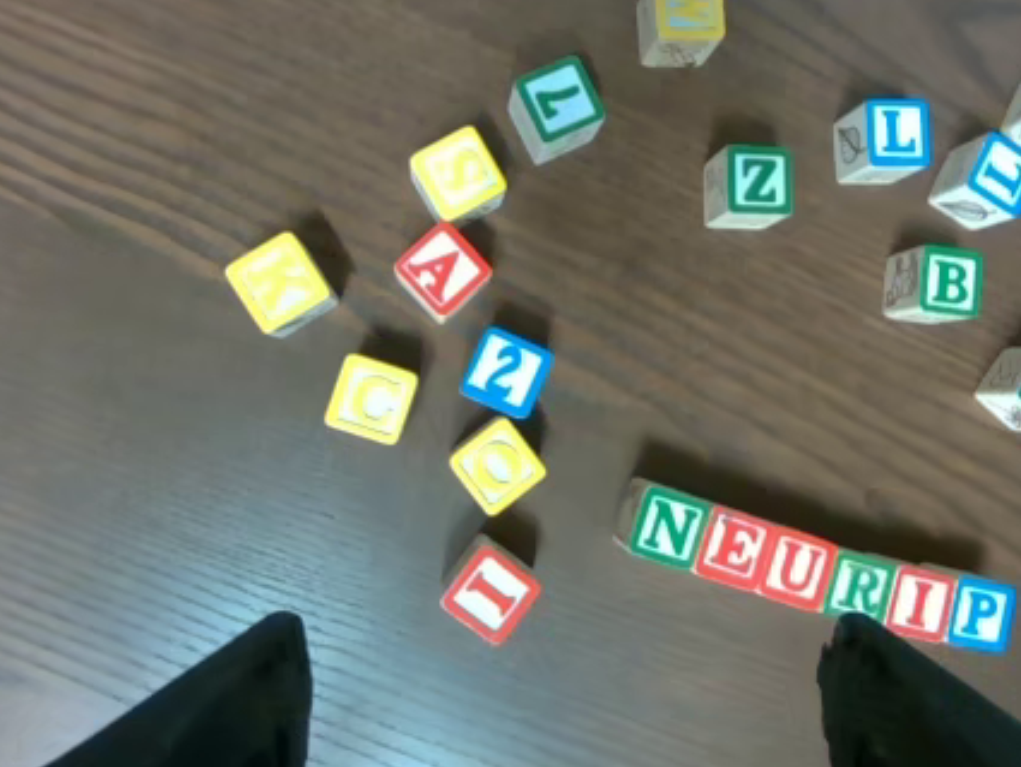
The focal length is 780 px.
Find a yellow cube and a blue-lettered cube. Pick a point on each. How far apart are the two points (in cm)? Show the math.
Yellow cube: at (498, 467), depth ≈ 31.7 cm
Blue-lettered cube: at (882, 145), depth ≈ 34.5 cm
Gap in the image plane ≈ 21.9 cm
Depth gap = 34.5 - 31.7 = 2.8 cm
Straight-line distance = √(gap in the image plane² + depth gap²) = √(21.9² + 2.8²) = 22.1 cm
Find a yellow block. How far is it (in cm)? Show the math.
Location: (375, 385)
Edges: (334, 387), (407, 412)
Size in pixels = √((407 - 334)² + (412 - 387)²) = 77 px
True size ≈ 3.0 cm
Distance from the camera = focal length · true size / size in pixels = 780 · 3.0 / 77 = 30.4 cm
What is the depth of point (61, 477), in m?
0.319
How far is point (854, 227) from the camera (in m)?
0.375
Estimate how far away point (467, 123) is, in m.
0.347
